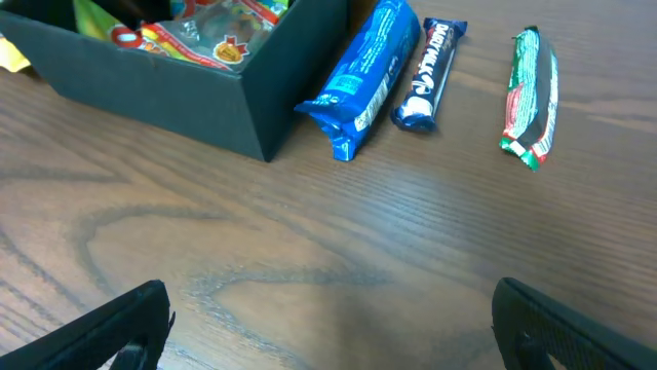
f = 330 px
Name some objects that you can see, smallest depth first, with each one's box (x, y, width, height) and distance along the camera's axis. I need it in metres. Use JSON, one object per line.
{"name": "dark green box", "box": [0, 0, 349, 160], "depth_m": 0.197}
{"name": "blue snack package", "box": [295, 0, 125, 161], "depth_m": 0.215}
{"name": "blue snack package", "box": [391, 17, 76, 115], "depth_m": 0.235}
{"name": "green and red candy bar", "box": [500, 26, 58, 145], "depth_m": 0.248}
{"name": "red and yellow snack bag", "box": [142, 0, 137, 72], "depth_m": 0.295}

